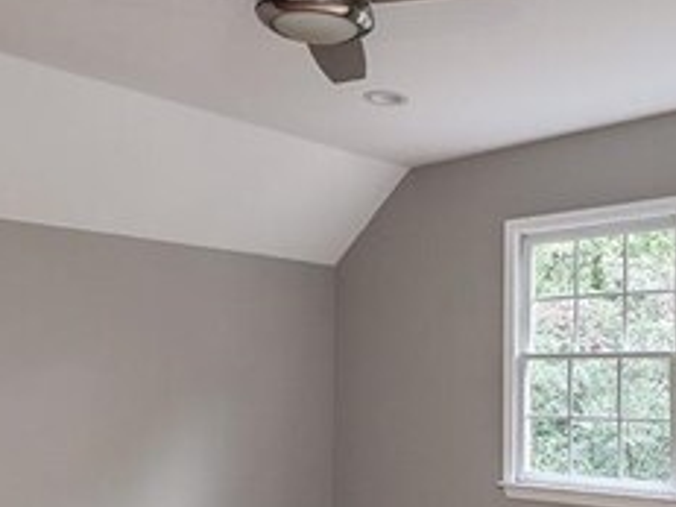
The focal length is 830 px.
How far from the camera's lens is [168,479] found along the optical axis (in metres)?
4.53

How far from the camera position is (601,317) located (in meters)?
3.95

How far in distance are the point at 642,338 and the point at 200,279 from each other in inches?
94.4

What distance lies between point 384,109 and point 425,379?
5.14ft

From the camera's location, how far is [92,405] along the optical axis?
14.3 feet

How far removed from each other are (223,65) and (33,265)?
1.43m

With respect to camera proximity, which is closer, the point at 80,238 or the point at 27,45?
the point at 27,45

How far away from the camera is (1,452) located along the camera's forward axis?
4.09 m

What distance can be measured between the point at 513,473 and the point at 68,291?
2.32 metres

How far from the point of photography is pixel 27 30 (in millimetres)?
3370

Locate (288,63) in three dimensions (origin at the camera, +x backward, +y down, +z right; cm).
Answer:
(-345, -70, -15)

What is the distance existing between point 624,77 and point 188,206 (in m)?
2.29

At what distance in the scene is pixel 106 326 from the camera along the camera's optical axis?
4469 millimetres

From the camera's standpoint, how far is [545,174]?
13.8 ft

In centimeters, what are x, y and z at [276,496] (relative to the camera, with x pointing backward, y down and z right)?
(-492, 143, -33)

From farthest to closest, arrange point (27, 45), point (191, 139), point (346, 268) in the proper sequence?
1. point (346, 268)
2. point (191, 139)
3. point (27, 45)

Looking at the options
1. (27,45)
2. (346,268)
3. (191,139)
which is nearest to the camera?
(27,45)

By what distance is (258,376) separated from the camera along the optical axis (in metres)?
4.96

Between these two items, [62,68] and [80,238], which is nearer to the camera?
[62,68]

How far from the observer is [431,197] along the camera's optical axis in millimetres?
4812

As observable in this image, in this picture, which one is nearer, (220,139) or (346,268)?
(220,139)

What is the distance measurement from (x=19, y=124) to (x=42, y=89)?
0.63 ft

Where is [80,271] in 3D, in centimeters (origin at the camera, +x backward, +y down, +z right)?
(-442, 12, -117)
